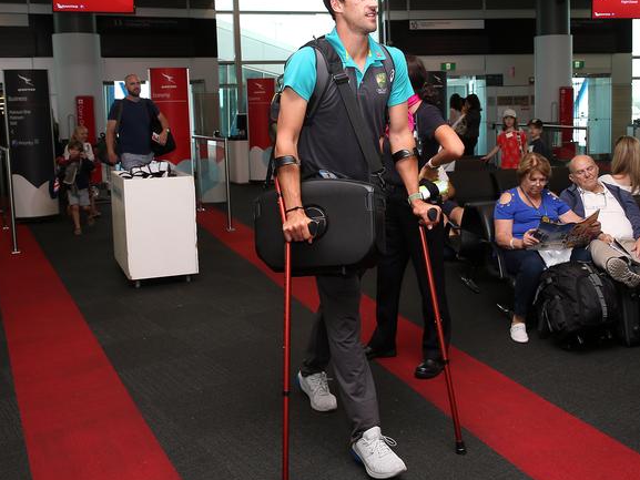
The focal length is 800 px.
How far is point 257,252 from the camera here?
2936 millimetres

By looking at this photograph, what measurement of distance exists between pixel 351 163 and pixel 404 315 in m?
2.62

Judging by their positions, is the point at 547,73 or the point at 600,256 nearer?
the point at 600,256

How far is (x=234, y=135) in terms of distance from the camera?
16.0 meters

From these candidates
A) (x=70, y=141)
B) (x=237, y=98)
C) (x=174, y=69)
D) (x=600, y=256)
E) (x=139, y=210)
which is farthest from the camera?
(x=237, y=98)

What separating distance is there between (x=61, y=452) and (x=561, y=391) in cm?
231

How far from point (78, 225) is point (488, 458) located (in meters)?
7.24

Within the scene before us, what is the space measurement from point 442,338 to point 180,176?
395cm

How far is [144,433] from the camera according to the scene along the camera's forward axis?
350cm

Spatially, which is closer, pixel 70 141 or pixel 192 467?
pixel 192 467

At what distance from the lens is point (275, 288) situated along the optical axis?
632 centimetres

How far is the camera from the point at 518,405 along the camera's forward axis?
3721 mm

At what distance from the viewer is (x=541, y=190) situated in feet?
16.6

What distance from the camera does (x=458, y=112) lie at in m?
13.3

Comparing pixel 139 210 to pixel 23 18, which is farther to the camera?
pixel 23 18

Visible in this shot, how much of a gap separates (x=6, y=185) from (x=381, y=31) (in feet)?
40.8

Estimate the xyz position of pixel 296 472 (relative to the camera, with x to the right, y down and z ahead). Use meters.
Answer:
(-0.09, 0.89, 3.05)

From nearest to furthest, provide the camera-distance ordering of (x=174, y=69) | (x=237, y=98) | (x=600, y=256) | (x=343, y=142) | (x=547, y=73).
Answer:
(x=343, y=142)
(x=600, y=256)
(x=174, y=69)
(x=547, y=73)
(x=237, y=98)

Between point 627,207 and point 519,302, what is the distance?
1119 millimetres

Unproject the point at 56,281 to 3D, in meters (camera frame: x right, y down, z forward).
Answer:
(-2.26, 0.35, 6.88)

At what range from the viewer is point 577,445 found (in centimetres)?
326

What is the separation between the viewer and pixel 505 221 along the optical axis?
4964 mm

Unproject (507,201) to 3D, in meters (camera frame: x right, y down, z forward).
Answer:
(1.17, -0.24, 5.00)
